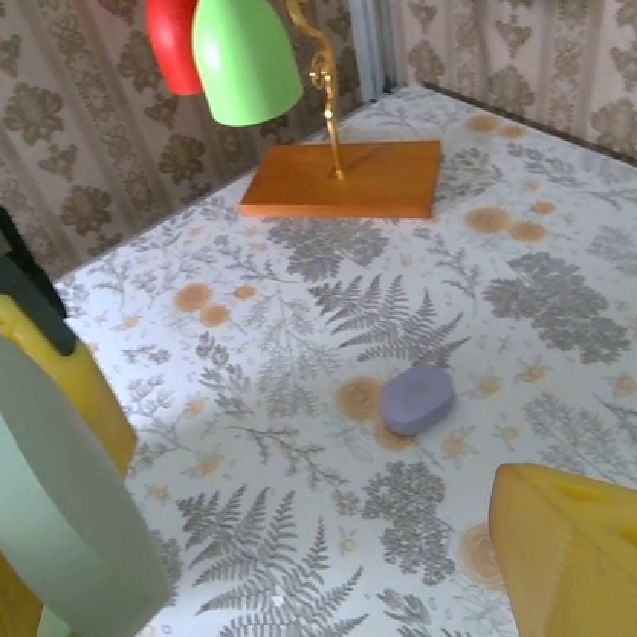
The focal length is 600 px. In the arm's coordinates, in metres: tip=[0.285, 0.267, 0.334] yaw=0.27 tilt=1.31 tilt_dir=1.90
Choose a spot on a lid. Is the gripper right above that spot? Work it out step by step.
Lid: pixel (46, 491)
Going straight down, the gripper lands: below the picture
Gap right in the picture: about -0.024 m
Gap up in the picture: about -0.009 m (as if seen from straight overhead; perspective puts the point's pixel above the landing spot)
Picture right, in the arm's axes = (cos(yaw), sin(yaw)) = (cos(0.27), sin(0.27)) = (0.964, 0.267)
Picture up, in the arm's axes = (-sin(yaw), cos(yaw)) = (-0.267, 0.964)
Move = gap right * picture right + gap up * picture up = -0.024 * (0.964, 0.267) + (-0.009) * (-0.267, 0.964) = (-0.021, -0.015) m
Target = tip + move = (0.285, 0.267) + (-0.021, -0.015) = (0.264, 0.252) m
Distance to move = sqrt((-0.021)^2 + (-0.015)^2) = 0.026 m
Lined up (within 0.02 m)? 0.026 >= 0.02, so no
